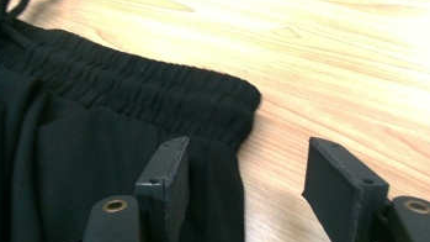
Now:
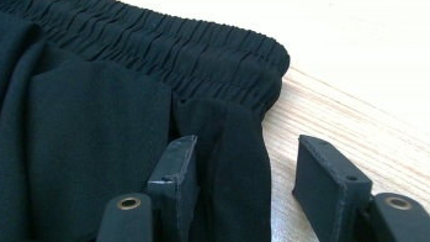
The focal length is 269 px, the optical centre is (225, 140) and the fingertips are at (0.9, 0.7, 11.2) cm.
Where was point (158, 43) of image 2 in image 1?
[146, 87]
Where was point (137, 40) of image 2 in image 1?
[128, 84]
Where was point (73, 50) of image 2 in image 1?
[72, 96]
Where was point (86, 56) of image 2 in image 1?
[84, 102]
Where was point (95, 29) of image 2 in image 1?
[90, 75]
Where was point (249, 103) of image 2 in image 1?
[226, 138]
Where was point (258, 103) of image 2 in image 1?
[233, 137]
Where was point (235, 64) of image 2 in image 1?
[214, 104]
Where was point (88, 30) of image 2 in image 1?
[84, 77]
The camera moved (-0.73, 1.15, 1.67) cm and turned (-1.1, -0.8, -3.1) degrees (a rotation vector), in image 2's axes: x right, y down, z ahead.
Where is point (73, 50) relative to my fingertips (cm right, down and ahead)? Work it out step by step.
Match in image 1: (72, 96)
Lens distortion: small
Without the rotation = (72, 96) rotated by (1.1, 0.8, 3.1) degrees = (79, 83)
Shift in y = 83 - 50 = 33 px
Pixels from centre = 83 - 140 = -57 px
Depth = (focal length × move down - pixels from centre × move ahead) / shift = (269 × 1.15 - (-57) × 1.67) / 33 = (309.35 - (-95.19)) / 33 = 404.54 / 33 = 12.3 cm
Right of the camera = (x - centre x) × depth / focal length = (73 - 225) × 12.3 / 269 = -7.0 cm
Down from the camera = (y - centre y) × depth / focal length = (50 - 140) × 12.3 / 269 = -4.1 cm
From the fingertips = (right, down, depth) - fingertips = (-7.0, -4.1, 12.3) - (0.9, 0.7, 11.2) = (-7.9, -4.8, 1.1) cm
Between the fingers? no
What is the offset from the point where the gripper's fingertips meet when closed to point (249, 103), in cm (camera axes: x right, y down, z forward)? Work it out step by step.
Match in image 1: (226, 138)
Lens distortion: small
Without the rotation = (226, 138) rotated by (1.1, 0.8, 3.1) degrees = (230, 133)
Shift in y = 133 - 103 = 30 px
Pixels from centre = 133 - 140 = -7 px
Depth = (focal length × move down - pixels from centre × move ahead) / shift = (269 × 1.15 - (-7) × 1.67) / 30 = (309.35 - (-11.69)) / 30 = 321.04 / 30 = 10.7 cm
Right of the camera = (x - centre x) × depth / focal length = (249 - 225) × 10.7 / 269 = 1.0 cm
Down from the camera = (y - centre y) × depth / focal length = (103 - 140) × 10.7 / 269 = -1.5 cm
From the fingertips = (right, down, depth) - fingertips = (1.0, -1.5, 10.7) - (0.9, 0.7, 11.2) = (0.1, -2.2, -0.5) cm
Between the fingers? no
